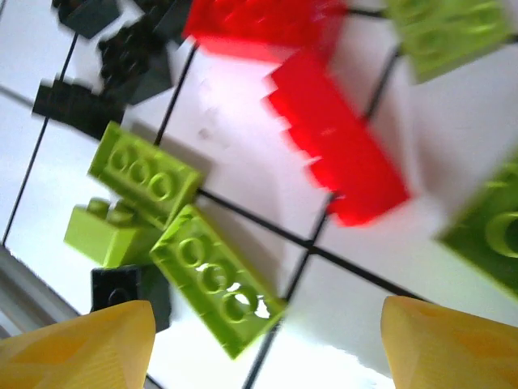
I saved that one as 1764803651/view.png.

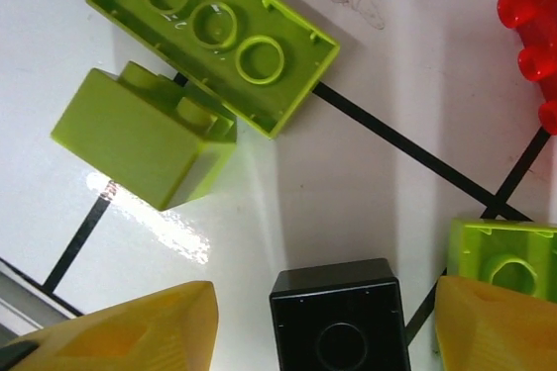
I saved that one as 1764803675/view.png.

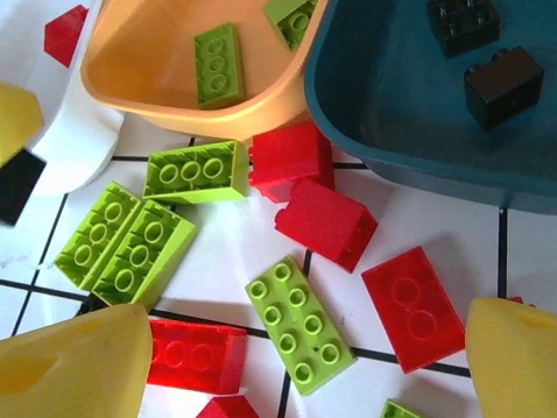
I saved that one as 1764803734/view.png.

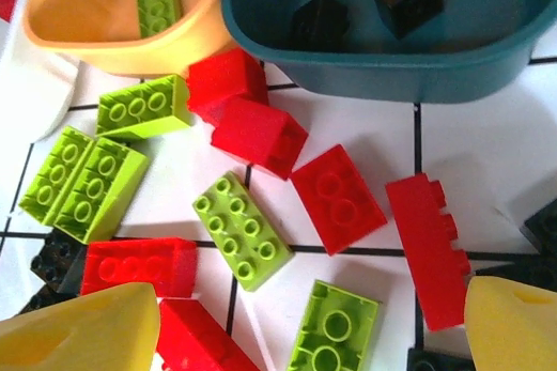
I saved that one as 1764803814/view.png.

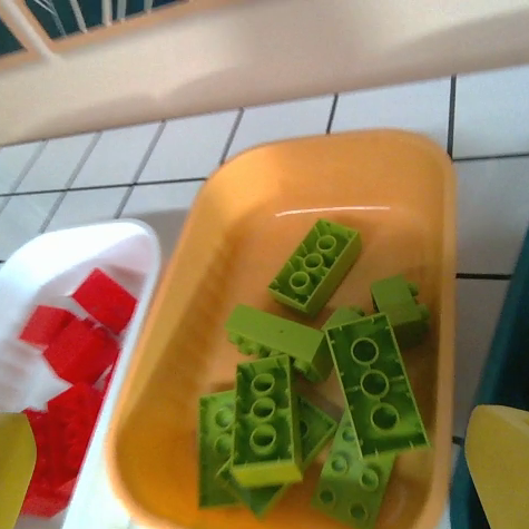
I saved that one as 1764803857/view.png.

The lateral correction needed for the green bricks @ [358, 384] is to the right.
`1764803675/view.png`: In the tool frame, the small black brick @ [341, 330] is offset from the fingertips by 0.4 centimetres right, 1.1 centimetres down and 0.1 centimetres forward.
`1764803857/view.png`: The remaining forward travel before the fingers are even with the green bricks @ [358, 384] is 9.8 centimetres.
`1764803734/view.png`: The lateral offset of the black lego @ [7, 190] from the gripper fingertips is 12.3 centimetres left.
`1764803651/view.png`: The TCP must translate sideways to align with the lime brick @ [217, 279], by 2.1 centimetres left.
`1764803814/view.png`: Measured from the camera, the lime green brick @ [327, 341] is 19.2 centimetres away.
